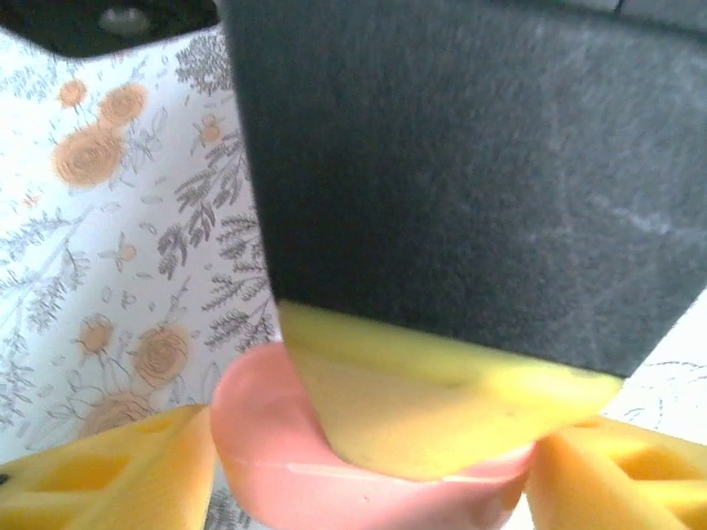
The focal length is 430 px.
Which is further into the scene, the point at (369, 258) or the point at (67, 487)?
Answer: The point at (67, 487)
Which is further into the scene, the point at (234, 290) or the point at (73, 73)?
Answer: The point at (73, 73)
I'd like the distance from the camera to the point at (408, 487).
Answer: ~0.08m
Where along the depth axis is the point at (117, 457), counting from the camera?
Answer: ~0.07m
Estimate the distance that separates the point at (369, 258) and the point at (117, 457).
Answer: ~0.06m
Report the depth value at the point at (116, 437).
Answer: ~0.08m
